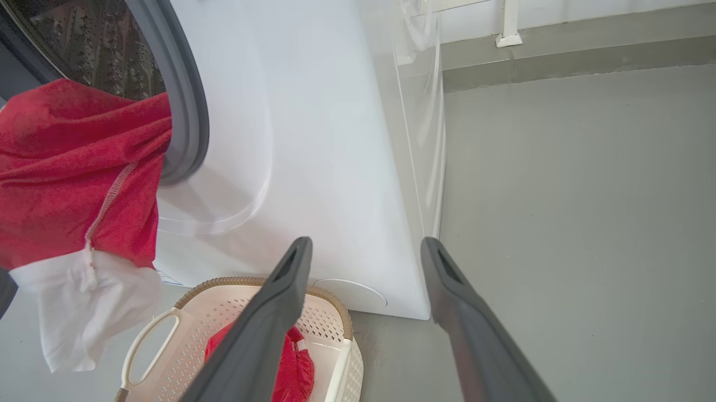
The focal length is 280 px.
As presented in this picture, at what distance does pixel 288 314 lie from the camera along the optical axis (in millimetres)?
78

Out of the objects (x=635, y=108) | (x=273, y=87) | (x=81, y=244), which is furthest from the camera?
(x=635, y=108)

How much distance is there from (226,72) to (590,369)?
0.526 metres

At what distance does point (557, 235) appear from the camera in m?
0.472

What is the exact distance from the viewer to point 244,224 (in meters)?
0.330

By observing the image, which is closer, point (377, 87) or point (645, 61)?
point (377, 87)

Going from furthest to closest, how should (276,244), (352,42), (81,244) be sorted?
1. (276,244)
2. (81,244)
3. (352,42)

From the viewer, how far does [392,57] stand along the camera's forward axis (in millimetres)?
186

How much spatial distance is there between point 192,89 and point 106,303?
0.729ft

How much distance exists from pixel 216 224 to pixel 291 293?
0.338 meters

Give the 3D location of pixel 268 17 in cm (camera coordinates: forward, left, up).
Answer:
(15.1, 5.0, 10.4)

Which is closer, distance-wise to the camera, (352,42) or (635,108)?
(352,42)

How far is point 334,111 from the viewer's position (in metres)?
0.188

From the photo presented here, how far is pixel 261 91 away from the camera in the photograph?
0.196 metres

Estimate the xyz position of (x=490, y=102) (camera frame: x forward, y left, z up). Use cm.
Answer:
(80.3, -39.8, 29.4)

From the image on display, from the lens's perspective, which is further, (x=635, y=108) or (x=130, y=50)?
(x=635, y=108)

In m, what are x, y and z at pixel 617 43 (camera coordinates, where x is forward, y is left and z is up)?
(0.702, -0.714, 0.431)

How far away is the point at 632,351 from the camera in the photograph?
0.331 metres

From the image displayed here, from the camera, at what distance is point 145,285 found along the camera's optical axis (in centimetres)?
28.5

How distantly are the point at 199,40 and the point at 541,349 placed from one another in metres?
0.518

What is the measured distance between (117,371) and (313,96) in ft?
2.363

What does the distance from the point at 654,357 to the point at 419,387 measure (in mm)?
301

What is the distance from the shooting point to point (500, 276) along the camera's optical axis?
452 millimetres
